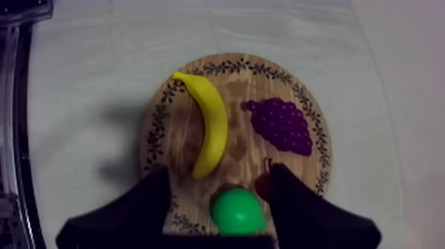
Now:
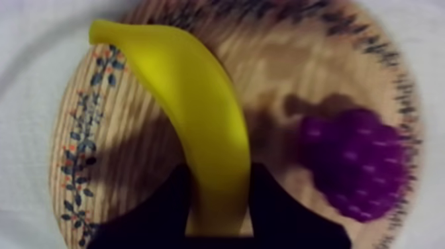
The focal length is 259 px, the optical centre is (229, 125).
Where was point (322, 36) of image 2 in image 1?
[251, 75]
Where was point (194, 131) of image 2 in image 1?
[209, 110]
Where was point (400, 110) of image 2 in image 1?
[299, 101]
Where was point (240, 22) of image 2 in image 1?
[216, 75]
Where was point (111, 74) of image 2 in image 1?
[169, 99]
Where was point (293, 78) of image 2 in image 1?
[242, 95]
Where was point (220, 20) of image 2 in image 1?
[209, 75]
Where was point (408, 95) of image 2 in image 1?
[302, 93]
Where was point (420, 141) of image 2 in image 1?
[318, 115]
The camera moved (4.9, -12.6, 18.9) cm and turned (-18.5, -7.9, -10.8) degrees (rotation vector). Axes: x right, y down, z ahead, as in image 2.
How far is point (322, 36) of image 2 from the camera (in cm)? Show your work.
Match in image 1: (251, 75)
Lens distortion: too large to triangulate
Depth ≈ 15.5 cm
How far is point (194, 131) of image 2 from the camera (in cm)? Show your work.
Match in image 1: (209, 110)
Lens distortion: small
With the camera's turn undone = (209, 110) rotated by (18.5, 7.9, 10.8) degrees = (256, 21)
Parallax in y = 21 − 131 = -110 px
Pixels from centre = 21 − 125 = -104 px
Depth = (focal length × move down − pixels from centre × move ahead) / parallax = (259 × (-12.6) − (-104) × 18.9) / (-110) = (-3263.4 − (-1965.6)) / (-110) = -1297.8 / (-110) = 11.8 cm
